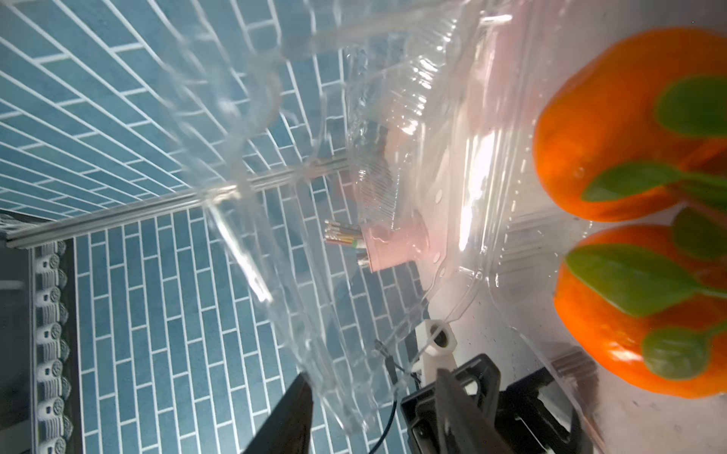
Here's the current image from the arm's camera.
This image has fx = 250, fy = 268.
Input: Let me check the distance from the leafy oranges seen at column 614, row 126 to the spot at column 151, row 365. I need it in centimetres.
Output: 86.3 centimetres
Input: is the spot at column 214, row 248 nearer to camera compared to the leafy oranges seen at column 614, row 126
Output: no
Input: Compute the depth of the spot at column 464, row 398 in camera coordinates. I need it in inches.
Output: 3.0 inches
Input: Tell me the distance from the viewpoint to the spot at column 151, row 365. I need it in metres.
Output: 0.614 metres
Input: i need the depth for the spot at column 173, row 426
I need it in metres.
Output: 0.595 metres
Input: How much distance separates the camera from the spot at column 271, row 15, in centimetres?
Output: 32.6 centimetres
